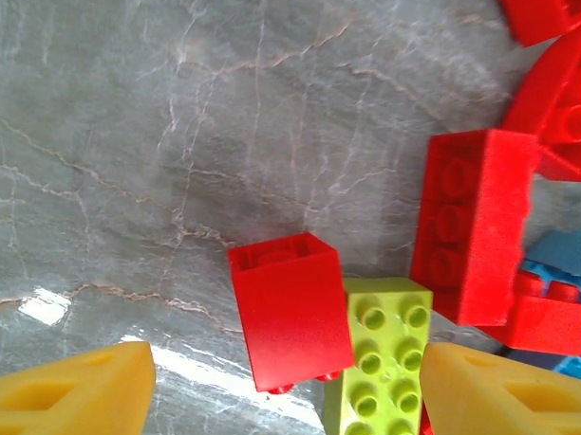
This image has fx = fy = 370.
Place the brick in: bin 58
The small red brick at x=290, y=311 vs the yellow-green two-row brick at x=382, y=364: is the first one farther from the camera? No
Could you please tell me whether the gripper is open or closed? It is open.
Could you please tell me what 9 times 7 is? 9 times 7 is 63.
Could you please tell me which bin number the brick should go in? The brick should go in bin 58.
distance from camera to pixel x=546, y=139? ~13.5 cm
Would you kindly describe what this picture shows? Two yellow gripper fingers reach over a grey, veined marble-like surface with red, lime green and blue toy building bricks on it.
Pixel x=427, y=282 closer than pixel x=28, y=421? No
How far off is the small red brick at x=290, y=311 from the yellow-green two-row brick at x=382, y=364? ~4.4 cm
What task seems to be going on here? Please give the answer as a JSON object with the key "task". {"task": "picking up toy building bricks"}
